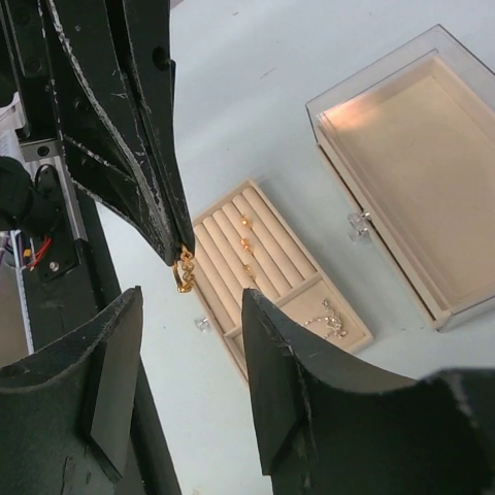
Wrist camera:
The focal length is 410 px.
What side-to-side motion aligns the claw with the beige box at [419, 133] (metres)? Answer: Around 0.225 m to the right.
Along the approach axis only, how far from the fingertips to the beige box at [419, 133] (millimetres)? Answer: About 261 mm along the axis.
